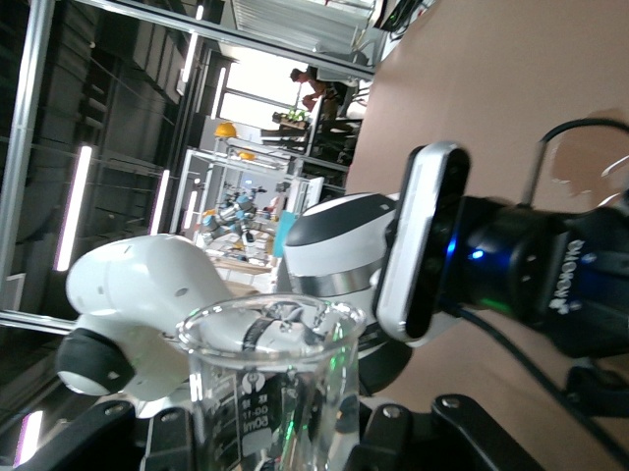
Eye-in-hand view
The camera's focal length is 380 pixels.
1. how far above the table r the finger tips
about 0.260 meters
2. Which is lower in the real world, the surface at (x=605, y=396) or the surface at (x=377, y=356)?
the surface at (x=605, y=396)
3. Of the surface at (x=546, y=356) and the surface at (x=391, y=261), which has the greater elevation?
the surface at (x=391, y=261)
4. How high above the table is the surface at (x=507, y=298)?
about 0.180 meters
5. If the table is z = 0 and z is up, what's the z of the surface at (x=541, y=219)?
about 0.174 meters
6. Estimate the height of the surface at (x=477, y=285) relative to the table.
about 0.187 meters
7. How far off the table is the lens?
about 0.287 meters
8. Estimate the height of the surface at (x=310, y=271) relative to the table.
about 0.249 meters
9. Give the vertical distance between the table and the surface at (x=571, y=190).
about 0.000 meters
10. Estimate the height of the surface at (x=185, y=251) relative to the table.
about 0.362 meters
